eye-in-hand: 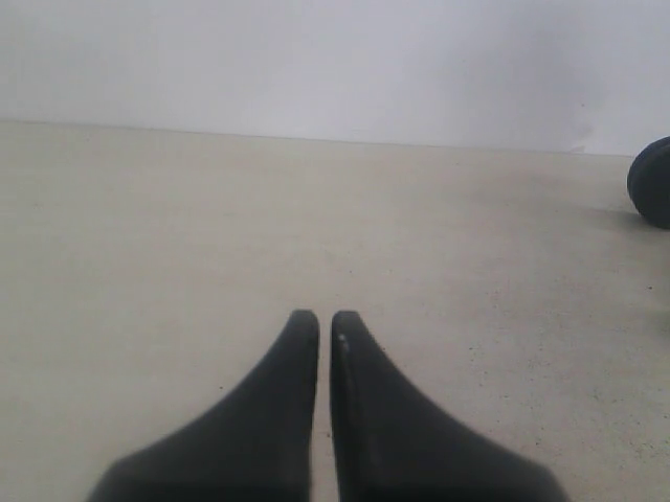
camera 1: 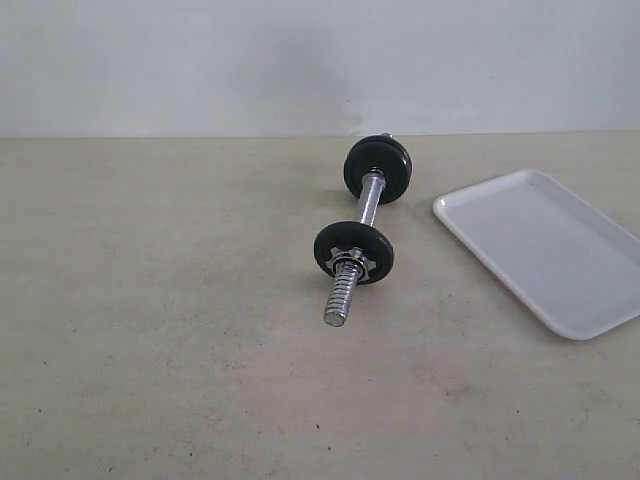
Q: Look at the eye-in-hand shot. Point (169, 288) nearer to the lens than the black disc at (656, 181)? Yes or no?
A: Yes.
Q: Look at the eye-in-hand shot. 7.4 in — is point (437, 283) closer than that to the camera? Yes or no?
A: No.
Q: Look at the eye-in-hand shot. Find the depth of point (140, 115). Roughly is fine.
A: Approx. 24 in.
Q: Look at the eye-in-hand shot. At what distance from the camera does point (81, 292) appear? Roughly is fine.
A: Approx. 14 in.
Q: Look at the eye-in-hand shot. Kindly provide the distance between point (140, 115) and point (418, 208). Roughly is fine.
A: Approx. 14 in.
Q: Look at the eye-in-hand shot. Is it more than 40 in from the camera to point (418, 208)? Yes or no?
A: No.
